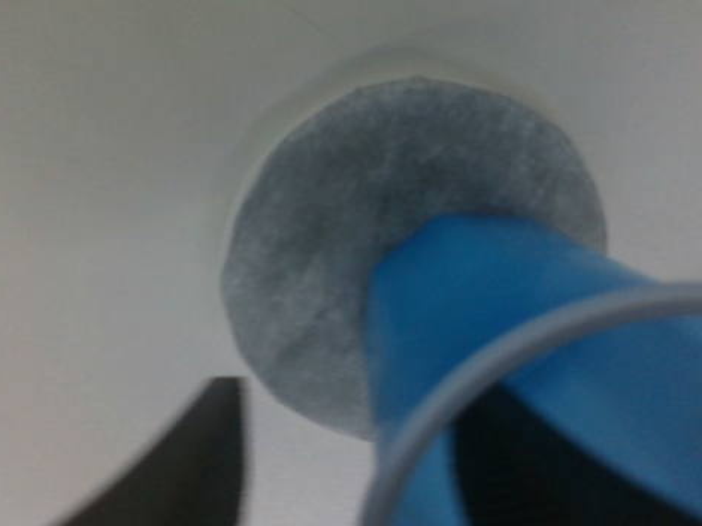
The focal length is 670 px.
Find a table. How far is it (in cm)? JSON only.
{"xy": [23, 199], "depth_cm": 14.1}
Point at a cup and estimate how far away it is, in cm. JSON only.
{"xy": [544, 347], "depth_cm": 15.9}
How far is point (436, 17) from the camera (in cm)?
13.2
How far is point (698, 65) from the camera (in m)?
0.140
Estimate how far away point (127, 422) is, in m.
0.161
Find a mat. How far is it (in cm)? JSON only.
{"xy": [350, 212], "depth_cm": 14.5}
